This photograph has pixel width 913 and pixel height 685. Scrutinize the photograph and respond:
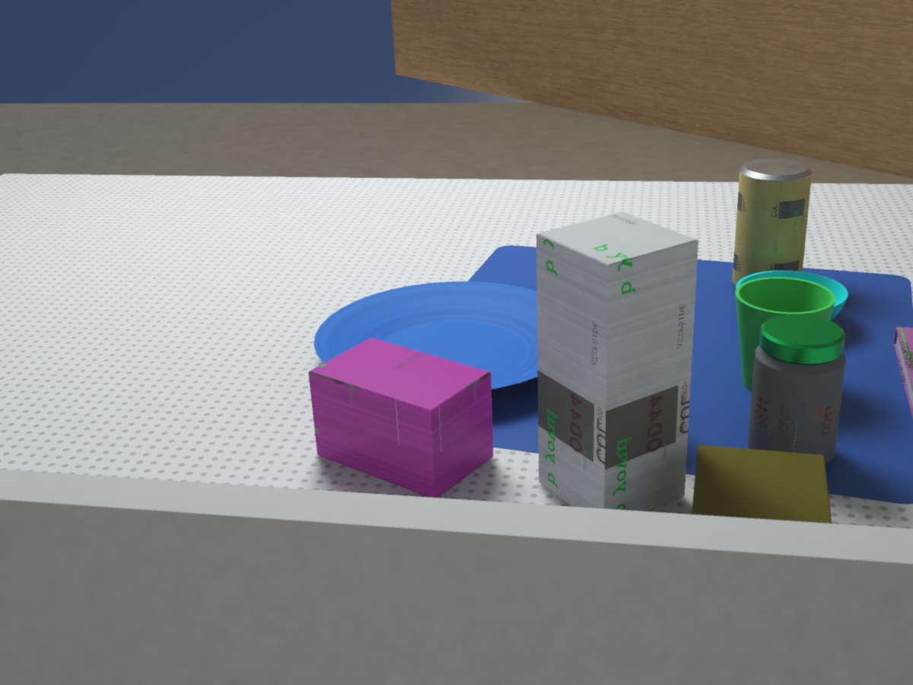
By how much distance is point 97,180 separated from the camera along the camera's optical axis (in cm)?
154.2

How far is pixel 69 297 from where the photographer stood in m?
1.135

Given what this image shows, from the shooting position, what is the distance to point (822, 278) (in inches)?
39.92

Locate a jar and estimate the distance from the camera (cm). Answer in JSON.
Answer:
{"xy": [797, 386], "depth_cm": 73.9}

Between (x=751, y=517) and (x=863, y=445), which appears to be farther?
(x=863, y=445)

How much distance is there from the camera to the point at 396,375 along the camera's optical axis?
779 mm

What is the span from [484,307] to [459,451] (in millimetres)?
291

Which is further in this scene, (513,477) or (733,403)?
(733,403)

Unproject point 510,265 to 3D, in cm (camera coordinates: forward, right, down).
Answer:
(116.8, 5.7, -8.3)

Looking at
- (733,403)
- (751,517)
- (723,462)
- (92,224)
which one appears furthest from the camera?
(92,224)

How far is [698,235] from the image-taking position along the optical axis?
1230 millimetres

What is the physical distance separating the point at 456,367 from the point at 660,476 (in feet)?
0.538

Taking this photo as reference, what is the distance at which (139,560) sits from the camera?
15.98 inches

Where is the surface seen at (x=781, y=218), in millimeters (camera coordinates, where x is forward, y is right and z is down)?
(1021, 304, -116)

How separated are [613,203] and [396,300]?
417 mm

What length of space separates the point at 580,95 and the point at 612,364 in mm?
4630

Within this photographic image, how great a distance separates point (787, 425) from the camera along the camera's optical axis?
753 millimetres

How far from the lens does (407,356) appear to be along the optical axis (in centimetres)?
80.6
